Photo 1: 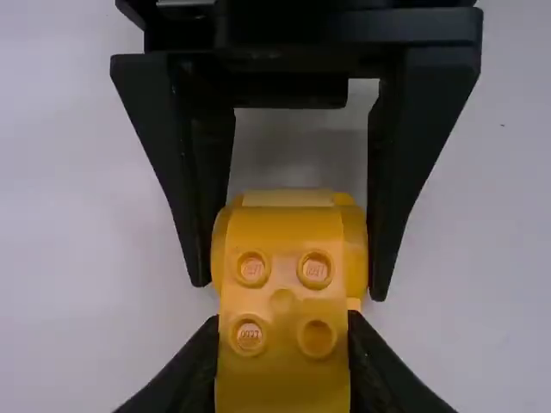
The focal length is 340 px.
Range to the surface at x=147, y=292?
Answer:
144 mm.
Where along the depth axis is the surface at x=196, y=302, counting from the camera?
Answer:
141 mm.
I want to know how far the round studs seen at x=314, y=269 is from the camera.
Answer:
90 mm.
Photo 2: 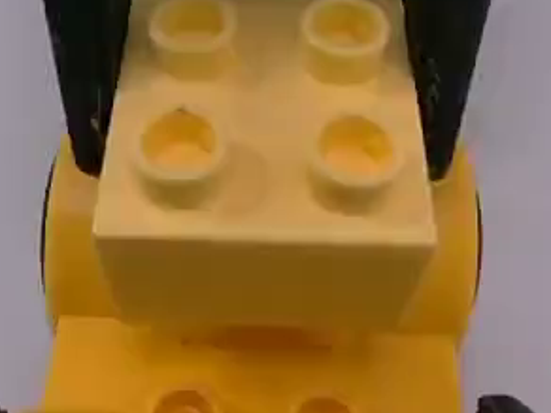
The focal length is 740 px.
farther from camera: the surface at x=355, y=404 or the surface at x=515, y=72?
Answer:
The surface at x=515, y=72.
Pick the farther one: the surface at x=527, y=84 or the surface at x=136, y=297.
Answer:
The surface at x=527, y=84.
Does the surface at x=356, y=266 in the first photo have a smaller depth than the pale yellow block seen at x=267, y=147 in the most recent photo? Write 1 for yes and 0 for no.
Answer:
0
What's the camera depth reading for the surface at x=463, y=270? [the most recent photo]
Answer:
95 mm.
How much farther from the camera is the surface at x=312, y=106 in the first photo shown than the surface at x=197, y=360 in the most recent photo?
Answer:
46 mm.
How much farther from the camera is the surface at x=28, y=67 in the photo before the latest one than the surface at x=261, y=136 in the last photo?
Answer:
125 mm.
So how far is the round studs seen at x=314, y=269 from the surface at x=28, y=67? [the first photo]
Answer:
220 mm.
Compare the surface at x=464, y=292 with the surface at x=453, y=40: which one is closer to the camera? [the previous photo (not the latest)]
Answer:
The surface at x=453, y=40.
